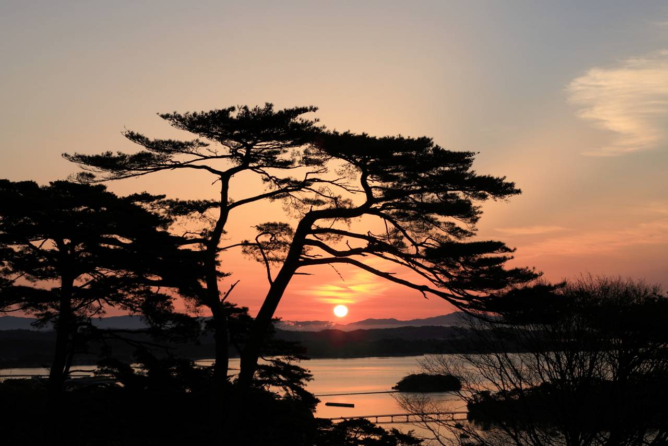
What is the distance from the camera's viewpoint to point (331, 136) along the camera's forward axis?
1360 cm

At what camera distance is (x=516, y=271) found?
43.9 feet

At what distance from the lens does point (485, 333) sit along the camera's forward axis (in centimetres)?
1691

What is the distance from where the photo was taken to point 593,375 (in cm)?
1412

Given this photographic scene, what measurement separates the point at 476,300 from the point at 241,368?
613cm

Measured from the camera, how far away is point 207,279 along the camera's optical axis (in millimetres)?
15242

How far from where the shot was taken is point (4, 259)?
1812 cm

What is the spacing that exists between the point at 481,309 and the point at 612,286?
5995mm

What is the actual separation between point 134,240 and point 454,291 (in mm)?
8990

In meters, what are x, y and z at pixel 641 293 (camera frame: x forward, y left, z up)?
(16.91, -9.08, -2.09)

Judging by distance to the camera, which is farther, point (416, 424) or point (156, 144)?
point (416, 424)

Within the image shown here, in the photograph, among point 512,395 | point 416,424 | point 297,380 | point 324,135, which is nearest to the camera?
point 324,135

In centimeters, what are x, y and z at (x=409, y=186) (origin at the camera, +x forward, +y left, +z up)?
(1420, -188, 90)

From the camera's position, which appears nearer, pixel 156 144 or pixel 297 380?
pixel 156 144

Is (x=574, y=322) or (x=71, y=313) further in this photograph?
(x=71, y=313)

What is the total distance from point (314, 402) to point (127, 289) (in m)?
7.49

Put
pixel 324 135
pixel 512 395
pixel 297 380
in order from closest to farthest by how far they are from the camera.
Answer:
pixel 324 135, pixel 512 395, pixel 297 380

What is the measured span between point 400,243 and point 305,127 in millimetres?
3723

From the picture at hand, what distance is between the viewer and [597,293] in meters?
16.1

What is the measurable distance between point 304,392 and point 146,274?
6.73m

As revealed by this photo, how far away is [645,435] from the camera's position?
1539 centimetres

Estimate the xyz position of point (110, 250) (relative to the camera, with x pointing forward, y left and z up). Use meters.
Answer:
(17.22, 6.71, -0.82)

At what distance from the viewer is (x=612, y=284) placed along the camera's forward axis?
16.8 metres
